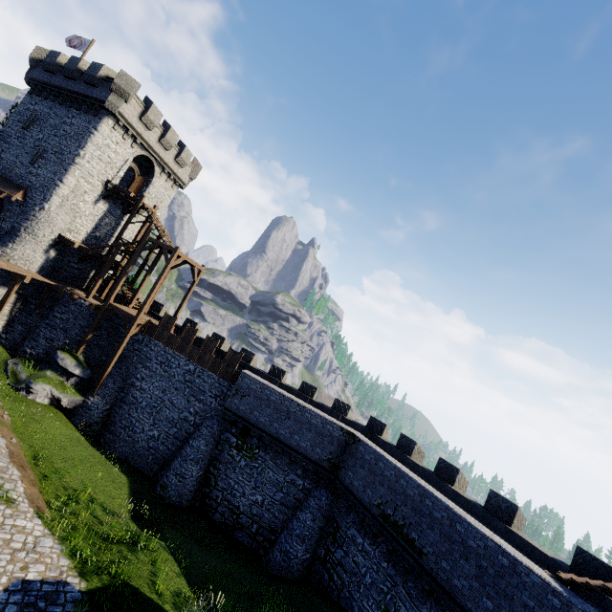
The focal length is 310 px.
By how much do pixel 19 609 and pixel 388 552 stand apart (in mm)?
13393

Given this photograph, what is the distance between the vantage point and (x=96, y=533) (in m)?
12.5

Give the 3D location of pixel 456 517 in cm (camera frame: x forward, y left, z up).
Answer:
(1248, -614, -864)

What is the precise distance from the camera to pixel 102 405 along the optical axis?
21500mm

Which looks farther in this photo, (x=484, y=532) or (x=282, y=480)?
(x=282, y=480)

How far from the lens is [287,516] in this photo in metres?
18.5

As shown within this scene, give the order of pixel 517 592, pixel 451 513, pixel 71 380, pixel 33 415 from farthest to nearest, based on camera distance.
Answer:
pixel 71 380 > pixel 33 415 > pixel 451 513 > pixel 517 592

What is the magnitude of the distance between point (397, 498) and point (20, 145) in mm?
37441

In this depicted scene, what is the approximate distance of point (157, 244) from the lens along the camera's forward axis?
23484 millimetres

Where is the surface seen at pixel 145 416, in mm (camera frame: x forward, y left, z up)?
(21656, 11336, -7817)

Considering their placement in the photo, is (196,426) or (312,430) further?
(196,426)

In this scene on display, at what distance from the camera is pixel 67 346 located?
891 inches

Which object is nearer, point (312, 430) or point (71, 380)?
point (312, 430)

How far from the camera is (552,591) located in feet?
31.7

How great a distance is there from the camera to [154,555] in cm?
1266

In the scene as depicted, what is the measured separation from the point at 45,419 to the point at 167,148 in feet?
81.0

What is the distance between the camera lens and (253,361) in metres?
25.5

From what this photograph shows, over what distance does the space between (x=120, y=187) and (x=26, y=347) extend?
1454 cm

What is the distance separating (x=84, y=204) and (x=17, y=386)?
48.8 feet

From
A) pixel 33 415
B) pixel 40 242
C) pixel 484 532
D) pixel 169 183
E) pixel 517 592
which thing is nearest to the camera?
pixel 517 592

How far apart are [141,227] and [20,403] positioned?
1697 cm

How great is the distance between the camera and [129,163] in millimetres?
27297

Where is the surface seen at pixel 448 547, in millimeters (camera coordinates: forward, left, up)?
(12242, -5681, -9660)
